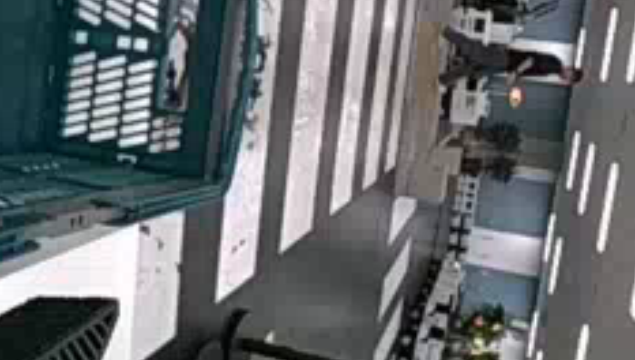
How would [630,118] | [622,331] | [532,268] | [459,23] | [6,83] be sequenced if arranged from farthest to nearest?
1. [532,268]
2. [459,23]
3. [630,118]
4. [622,331]
5. [6,83]

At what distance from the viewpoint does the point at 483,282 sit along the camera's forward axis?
15.19 m

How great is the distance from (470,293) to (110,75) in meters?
15.70

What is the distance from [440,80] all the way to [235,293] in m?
5.48

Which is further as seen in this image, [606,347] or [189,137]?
[606,347]

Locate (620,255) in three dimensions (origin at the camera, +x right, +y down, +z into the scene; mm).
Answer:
(3635, 896, 7028)

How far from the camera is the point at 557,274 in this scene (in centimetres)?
1173.4

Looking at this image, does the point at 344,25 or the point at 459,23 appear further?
the point at 459,23

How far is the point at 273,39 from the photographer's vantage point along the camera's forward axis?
107.63 inches

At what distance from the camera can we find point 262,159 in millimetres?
2892

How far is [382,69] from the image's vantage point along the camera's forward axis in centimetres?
511.3

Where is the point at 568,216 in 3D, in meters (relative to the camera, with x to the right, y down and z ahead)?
(5.030, 0.728, 11.728)

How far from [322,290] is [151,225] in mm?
2583

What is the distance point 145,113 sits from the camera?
436 millimetres

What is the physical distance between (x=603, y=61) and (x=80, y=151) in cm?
1134.7

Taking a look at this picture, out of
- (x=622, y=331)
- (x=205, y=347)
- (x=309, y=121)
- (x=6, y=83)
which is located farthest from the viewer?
(x=622, y=331)

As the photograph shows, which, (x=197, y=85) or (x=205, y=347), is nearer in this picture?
(x=197, y=85)

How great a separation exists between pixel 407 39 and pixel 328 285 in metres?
2.74

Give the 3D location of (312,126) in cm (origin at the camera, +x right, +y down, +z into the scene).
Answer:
(-2.8, -32.2, 352.0)

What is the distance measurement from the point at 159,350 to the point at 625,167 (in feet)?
22.80

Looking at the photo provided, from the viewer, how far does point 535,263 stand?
14.74 m

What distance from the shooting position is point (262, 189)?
2.96m

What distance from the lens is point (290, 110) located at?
122.45 inches
